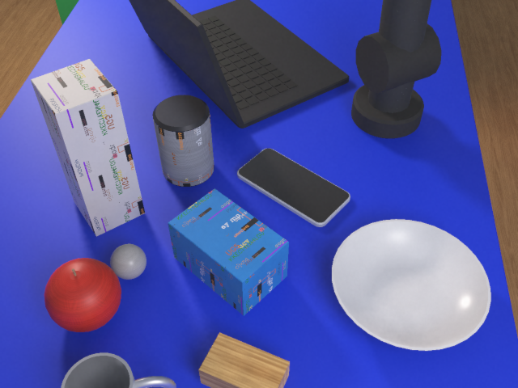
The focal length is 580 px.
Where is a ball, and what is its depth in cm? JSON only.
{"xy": [128, 261], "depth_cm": 67.5}
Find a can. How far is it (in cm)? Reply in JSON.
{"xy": [184, 140], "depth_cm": 74.0}
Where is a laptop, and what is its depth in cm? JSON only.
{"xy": [244, 56], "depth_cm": 100.2}
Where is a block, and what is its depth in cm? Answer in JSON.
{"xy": [241, 366], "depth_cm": 59.2}
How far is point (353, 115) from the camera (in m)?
0.895
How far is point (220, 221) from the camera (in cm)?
67.6
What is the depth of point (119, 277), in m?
0.706
